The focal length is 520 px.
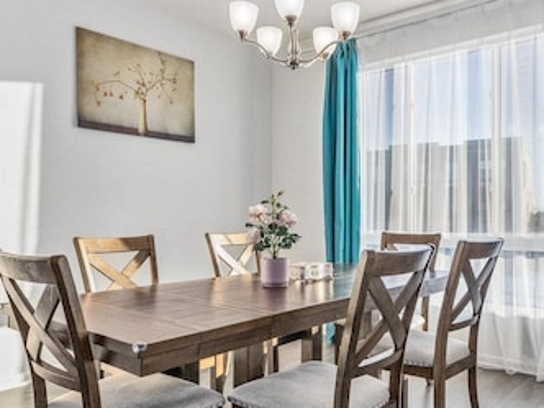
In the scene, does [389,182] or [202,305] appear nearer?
[202,305]

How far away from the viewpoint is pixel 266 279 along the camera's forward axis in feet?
7.92

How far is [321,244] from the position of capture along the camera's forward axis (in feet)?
15.7

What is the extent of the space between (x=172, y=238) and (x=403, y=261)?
294cm

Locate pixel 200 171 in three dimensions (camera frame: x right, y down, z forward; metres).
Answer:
(-0.60, -0.28, 4.58)

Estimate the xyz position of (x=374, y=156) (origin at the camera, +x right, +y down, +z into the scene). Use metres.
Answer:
(0.87, -0.40, 4.34)

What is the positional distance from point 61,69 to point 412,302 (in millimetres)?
2965

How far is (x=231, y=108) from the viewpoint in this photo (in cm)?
486

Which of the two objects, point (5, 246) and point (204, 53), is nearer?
point (5, 246)

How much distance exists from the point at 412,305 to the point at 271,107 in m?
3.65

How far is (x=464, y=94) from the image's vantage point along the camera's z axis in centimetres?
377

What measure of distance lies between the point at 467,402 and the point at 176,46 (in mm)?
3426

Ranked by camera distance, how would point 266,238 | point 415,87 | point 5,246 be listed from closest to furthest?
1. point 266,238
2. point 5,246
3. point 415,87

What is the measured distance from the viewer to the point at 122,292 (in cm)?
236

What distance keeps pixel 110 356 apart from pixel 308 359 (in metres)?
1.24

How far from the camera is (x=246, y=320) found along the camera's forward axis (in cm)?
168

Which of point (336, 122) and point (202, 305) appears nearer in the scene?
point (202, 305)

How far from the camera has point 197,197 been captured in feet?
14.9

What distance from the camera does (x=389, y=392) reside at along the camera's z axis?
187 centimetres

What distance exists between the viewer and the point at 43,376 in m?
1.71

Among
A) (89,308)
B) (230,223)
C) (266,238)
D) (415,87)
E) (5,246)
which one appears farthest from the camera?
(230,223)

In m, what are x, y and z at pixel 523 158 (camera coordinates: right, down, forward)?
(1.72, -0.31, 3.45)

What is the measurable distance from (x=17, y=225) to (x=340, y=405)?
8.65 ft
